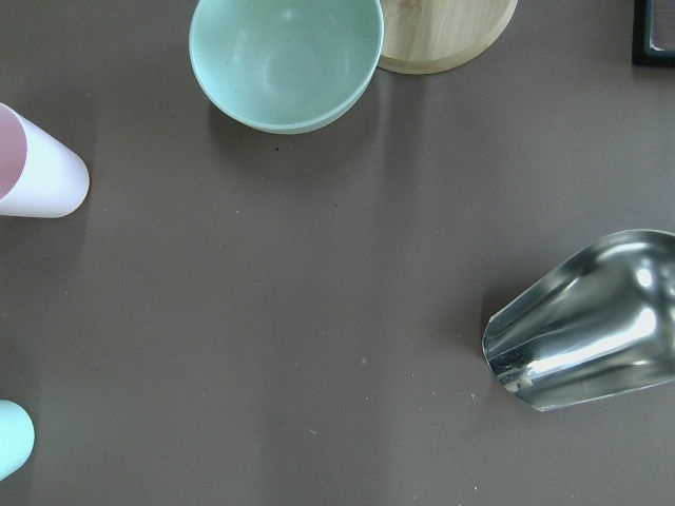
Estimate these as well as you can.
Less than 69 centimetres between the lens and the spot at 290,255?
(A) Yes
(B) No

A

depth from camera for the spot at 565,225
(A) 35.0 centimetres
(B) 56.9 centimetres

A

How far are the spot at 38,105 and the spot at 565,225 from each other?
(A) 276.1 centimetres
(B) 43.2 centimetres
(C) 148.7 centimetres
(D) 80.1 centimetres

B

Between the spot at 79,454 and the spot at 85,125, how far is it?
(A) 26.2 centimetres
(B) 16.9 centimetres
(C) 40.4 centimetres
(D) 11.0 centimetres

A

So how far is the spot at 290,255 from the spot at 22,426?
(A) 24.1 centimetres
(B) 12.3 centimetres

A

